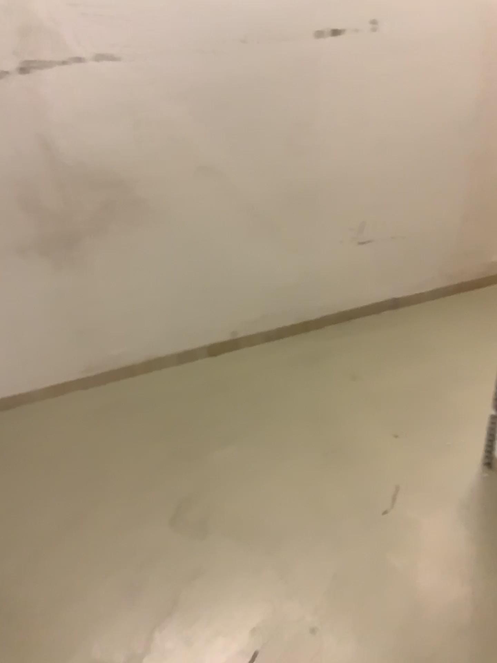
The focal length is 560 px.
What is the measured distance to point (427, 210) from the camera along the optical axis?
111 inches

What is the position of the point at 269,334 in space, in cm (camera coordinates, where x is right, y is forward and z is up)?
(11, 281, -5)

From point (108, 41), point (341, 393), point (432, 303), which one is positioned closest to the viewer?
point (108, 41)

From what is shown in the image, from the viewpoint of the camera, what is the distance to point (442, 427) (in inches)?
83.3

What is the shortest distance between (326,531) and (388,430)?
0.54 metres

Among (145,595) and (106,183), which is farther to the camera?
(106,183)

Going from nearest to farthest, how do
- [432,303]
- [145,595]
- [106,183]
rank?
1. [145,595]
2. [106,183]
3. [432,303]

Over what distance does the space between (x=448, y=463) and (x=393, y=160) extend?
1.42 metres

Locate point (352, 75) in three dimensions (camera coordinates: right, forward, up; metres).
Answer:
(0.44, 2.38, 1.06)

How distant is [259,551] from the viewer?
1.72 meters

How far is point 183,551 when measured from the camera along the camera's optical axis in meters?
1.75

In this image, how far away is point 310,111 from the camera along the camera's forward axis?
93.6 inches

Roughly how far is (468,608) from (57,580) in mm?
1185

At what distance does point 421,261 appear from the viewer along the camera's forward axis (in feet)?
9.67

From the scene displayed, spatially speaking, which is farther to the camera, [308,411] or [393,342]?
[393,342]

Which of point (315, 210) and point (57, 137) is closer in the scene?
point (57, 137)

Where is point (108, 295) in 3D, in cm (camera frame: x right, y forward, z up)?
(-60, 242, 13)

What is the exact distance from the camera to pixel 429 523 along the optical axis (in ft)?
5.70

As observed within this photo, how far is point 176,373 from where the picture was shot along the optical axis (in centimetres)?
262

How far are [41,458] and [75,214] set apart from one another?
97 cm

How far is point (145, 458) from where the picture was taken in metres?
2.14

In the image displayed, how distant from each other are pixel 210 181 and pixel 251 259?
419 mm

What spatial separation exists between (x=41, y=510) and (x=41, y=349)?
729 millimetres
